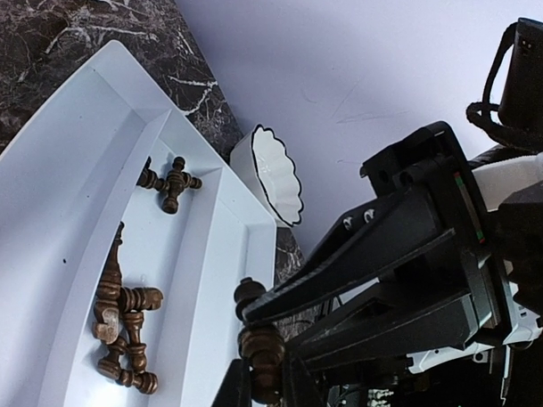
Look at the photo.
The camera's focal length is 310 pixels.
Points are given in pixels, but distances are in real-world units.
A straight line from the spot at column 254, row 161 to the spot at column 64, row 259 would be 23.3 cm long.
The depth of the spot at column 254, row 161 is 34.5 cm.
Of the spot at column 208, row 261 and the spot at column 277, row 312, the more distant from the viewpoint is the spot at column 208, row 261.
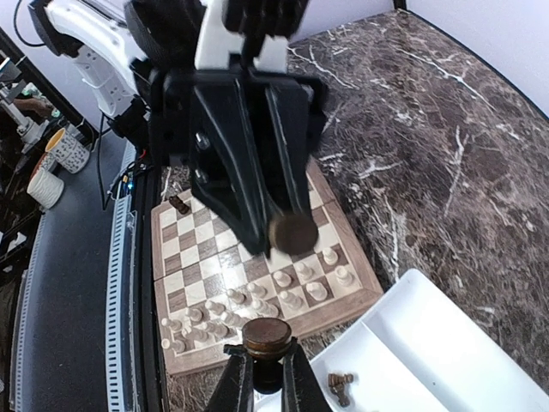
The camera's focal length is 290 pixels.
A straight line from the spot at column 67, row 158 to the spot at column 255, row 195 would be 83.2 cm long.
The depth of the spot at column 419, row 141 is 40.1 cm.
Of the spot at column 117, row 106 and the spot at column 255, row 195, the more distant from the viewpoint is the spot at column 117, row 106.
